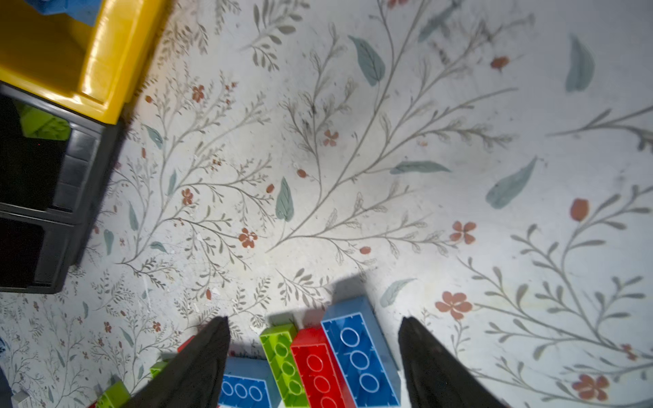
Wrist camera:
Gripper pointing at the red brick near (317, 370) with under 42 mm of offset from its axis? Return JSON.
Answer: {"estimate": false}
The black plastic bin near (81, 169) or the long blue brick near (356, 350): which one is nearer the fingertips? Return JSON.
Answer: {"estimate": "long blue brick"}
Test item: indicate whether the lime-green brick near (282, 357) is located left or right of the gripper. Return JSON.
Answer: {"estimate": "left"}
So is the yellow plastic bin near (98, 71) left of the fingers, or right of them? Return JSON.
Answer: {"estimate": "left"}
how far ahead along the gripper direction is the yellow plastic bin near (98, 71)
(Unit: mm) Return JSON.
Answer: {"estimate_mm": 144}
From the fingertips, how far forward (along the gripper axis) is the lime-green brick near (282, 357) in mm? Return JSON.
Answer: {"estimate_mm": 55}
